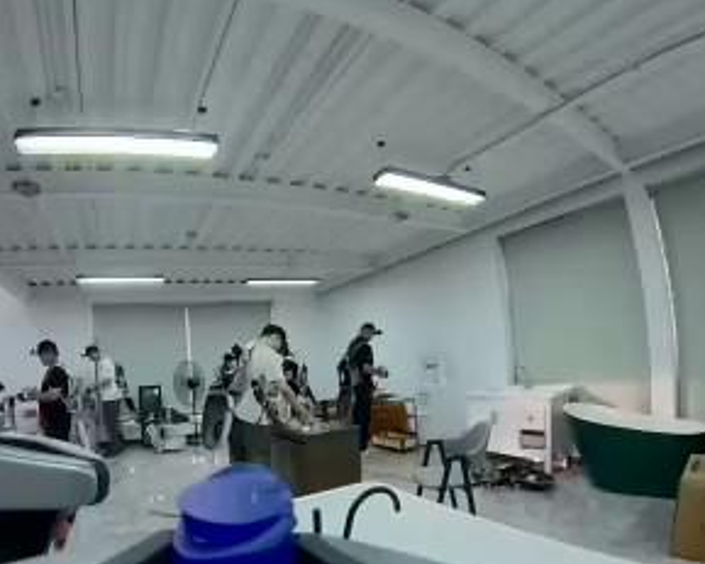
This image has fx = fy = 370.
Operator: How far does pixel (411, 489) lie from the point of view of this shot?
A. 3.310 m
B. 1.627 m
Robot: A. 3.310 m
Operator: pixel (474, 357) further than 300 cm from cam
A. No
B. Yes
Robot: B. Yes
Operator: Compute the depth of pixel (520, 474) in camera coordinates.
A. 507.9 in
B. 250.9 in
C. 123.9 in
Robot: C. 123.9 in
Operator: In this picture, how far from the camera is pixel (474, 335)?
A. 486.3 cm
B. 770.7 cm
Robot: A. 486.3 cm
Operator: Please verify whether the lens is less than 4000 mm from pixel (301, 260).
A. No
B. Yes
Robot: A. No
